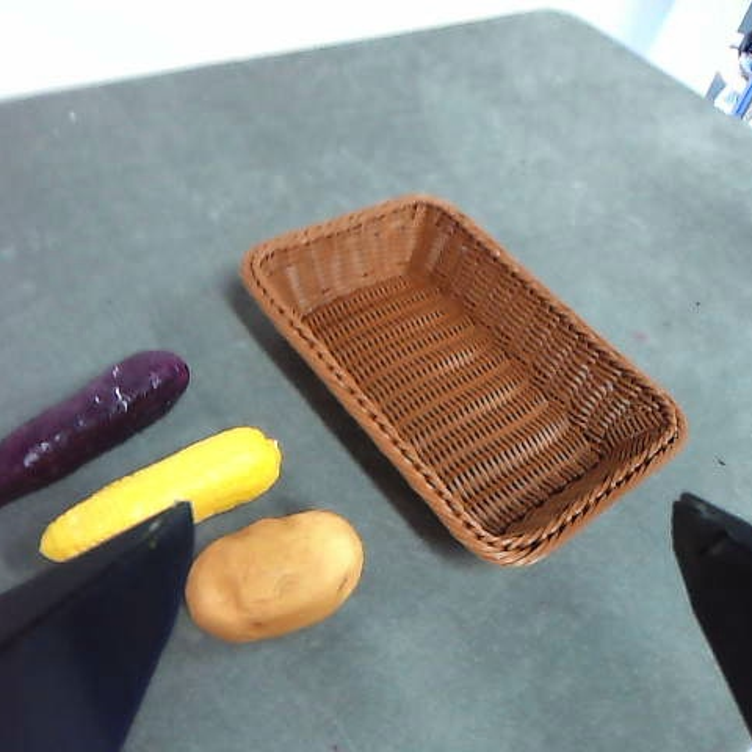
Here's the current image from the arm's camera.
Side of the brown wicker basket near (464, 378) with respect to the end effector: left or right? right
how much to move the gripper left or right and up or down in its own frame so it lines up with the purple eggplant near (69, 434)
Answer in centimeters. 21.6 cm left, 10.7 cm down
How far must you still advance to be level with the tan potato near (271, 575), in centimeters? 18.9 cm
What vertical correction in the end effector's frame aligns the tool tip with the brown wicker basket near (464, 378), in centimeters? 12.0 cm down
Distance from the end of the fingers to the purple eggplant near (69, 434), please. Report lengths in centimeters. 36.0 cm
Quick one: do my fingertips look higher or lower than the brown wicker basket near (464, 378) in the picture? lower
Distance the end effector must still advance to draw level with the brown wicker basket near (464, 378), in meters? 0.396 m
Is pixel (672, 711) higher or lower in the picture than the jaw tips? lower
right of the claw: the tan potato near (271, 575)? nope
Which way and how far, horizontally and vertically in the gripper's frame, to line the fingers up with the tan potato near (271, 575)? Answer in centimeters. 8.4 cm left, 14.9 cm down
